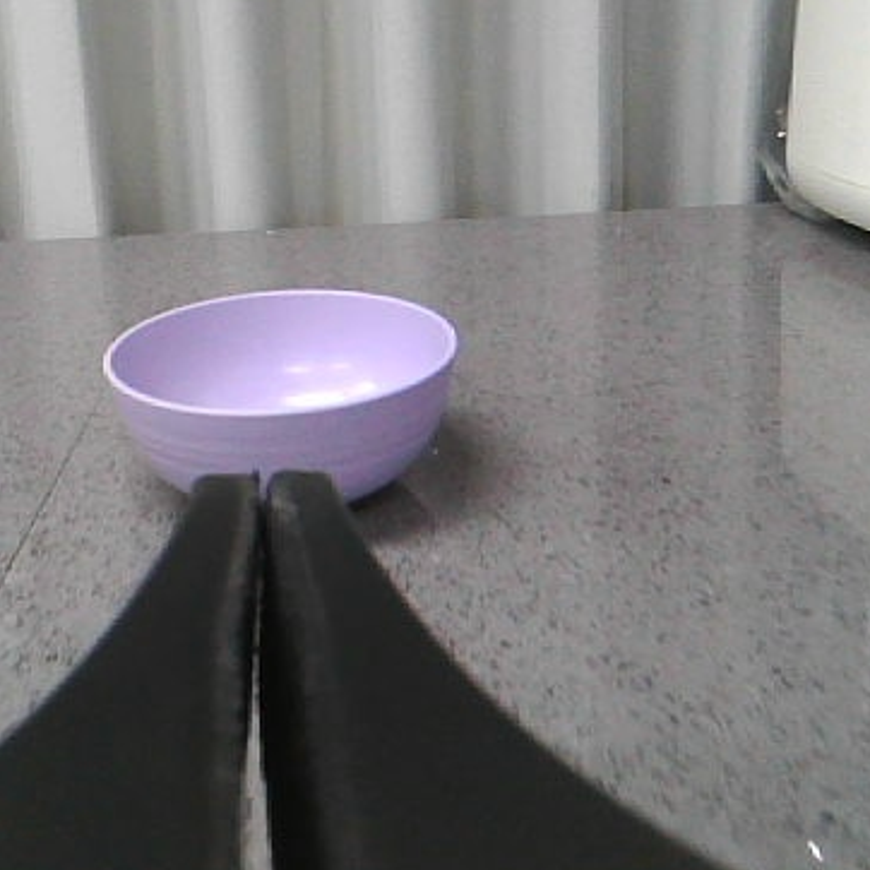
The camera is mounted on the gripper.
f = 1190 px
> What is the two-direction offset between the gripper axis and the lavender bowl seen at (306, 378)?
right 2.1 centimeters and down 15.7 centimeters
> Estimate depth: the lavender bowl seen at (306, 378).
50.4 centimeters
